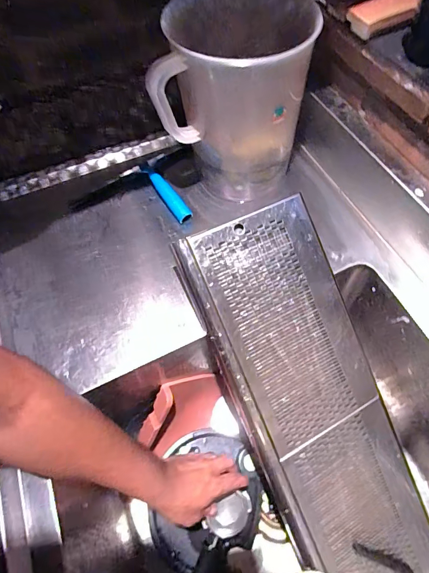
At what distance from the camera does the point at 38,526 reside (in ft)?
1.439

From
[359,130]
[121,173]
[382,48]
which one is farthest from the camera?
[121,173]

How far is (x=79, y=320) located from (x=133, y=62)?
0.423 metres

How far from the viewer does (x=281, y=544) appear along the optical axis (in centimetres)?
66.8

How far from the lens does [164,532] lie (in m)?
0.667

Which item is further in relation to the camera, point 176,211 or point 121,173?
point 121,173

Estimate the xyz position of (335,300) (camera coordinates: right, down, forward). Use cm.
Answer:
(18.0, 1.8, 54.2)

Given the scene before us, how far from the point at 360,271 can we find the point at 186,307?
10.94 inches

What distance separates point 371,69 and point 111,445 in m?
0.557

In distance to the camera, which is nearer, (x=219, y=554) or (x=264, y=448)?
(x=264, y=448)

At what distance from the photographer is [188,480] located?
0.524 metres

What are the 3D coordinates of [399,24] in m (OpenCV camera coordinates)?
(0.232, -0.329, 0.416)

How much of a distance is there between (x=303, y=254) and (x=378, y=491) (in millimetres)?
367

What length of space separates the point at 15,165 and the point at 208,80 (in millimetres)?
399

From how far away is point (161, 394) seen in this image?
2.053 ft

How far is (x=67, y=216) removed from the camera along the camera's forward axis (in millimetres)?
643

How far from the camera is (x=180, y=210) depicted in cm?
59.5

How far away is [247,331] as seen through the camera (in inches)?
20.33

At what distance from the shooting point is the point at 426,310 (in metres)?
0.536

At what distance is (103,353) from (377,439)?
42.0cm

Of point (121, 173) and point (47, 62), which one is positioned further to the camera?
point (121, 173)

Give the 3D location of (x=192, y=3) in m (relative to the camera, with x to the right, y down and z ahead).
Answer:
(-0.032, -0.408, 0.492)

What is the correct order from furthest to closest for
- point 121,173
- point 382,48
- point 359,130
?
point 121,173, point 359,130, point 382,48
